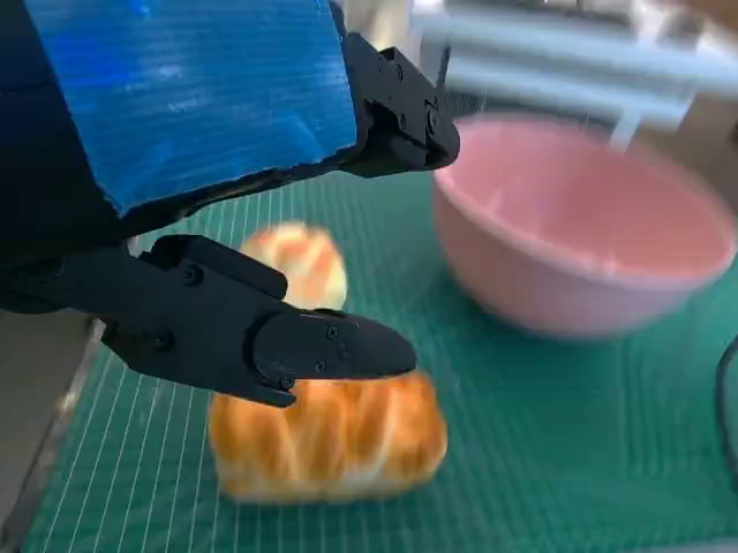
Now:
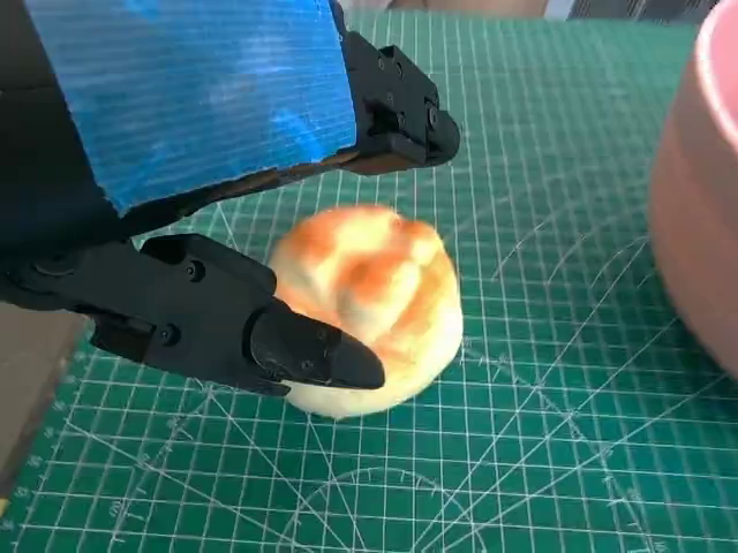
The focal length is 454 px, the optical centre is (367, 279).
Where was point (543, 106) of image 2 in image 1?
[389, 182]
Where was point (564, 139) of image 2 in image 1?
[402, 199]
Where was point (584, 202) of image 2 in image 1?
[414, 230]
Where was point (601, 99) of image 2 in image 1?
[423, 178]
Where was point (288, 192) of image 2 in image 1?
[234, 228]
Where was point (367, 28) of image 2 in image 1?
hidden
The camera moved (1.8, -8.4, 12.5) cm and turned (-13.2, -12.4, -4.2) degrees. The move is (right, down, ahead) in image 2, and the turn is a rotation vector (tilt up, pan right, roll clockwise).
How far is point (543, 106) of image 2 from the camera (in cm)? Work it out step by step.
Match in image 1: (389, 182)
Lens distortion: small
With the camera's turn undone = (389, 182) rotated by (13.2, 12.4, 4.2) degrees = (509, 64)
Disparity in y = 64 − 106 = -42 px
Pixels from centre = 64 − 279 = -215 px
Depth = (focal length × move down − pixels from centre × move ahead) / disparity = (454 × (-8.4) − (-215) × 12.5) / (-42) = (-3813.6 − (-2687.5)) / (-42) = -1126.1 / (-42) = 26.8 cm
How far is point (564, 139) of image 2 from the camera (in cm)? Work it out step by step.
Match in image 1: (402, 199)
Lens distortion: small
With the camera's turn undone = (402, 199) rotated by (13.2, 12.4, 4.2) degrees = (522, 85)
Disparity in y = 85 − 139 = -54 px
Pixels from centre = 85 − 279 = -194 px
Depth = (focal length × move down − pixels from centre × move ahead) / disparity = (454 × (-8.4) − (-194) × 12.5) / (-54) = (-3813.6 − (-2425)) / (-54) = -1388.6 / (-54) = 25.7 cm
